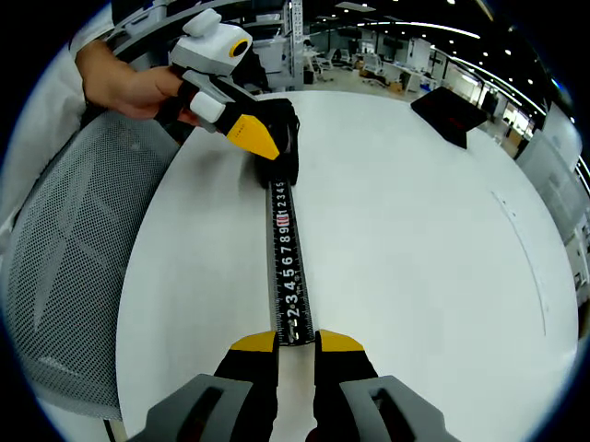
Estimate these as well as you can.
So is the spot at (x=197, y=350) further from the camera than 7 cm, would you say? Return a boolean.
true
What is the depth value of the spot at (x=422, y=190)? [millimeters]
204 mm
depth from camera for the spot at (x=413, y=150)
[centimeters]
25.9 cm
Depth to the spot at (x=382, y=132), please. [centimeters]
29.6 cm
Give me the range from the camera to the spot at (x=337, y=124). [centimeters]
30.8 cm
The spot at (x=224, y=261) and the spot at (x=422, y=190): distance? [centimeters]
23.8 cm
